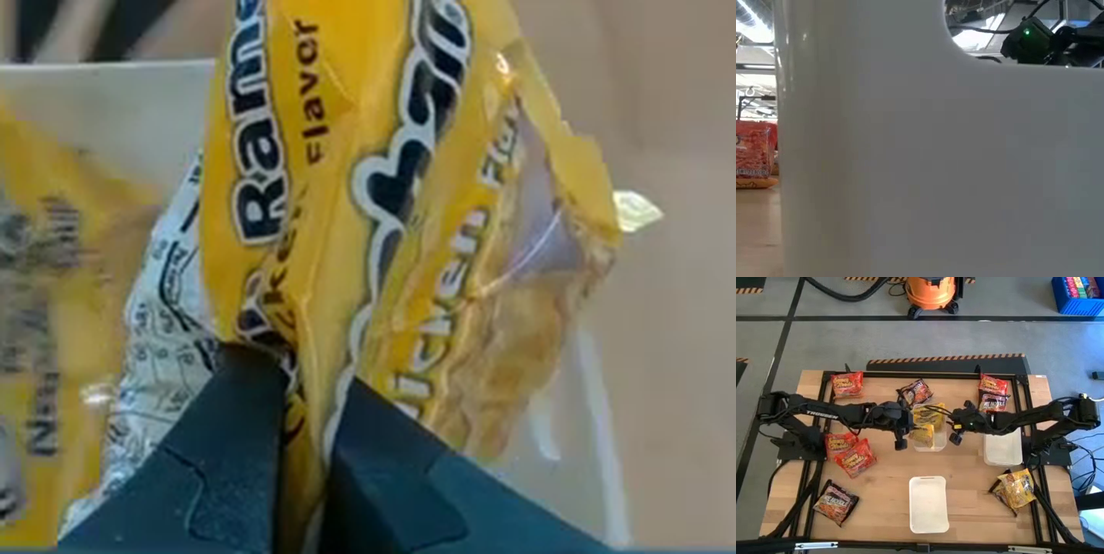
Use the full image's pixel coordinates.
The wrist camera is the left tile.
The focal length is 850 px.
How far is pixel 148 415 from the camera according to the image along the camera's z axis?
4.32 inches

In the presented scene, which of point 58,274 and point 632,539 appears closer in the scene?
point 58,274

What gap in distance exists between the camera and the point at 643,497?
0.834 ft

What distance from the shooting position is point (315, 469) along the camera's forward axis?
0.083 meters

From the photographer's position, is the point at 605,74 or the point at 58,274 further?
the point at 605,74

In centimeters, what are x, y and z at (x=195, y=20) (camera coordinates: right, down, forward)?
(-7.0, -10.4, 33.4)

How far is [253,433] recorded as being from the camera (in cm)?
7.8

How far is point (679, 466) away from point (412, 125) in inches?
7.73

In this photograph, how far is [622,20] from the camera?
0.345 meters

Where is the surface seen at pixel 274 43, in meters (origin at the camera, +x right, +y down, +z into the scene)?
(-0.011, -0.026, 0.094)

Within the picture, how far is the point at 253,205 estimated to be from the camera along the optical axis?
9.5cm

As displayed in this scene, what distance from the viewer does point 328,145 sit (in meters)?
0.090

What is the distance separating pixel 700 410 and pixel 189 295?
0.202m

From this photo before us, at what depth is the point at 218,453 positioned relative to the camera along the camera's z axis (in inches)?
2.88

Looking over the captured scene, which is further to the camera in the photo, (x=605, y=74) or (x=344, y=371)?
(x=605, y=74)

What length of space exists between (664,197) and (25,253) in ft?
0.699
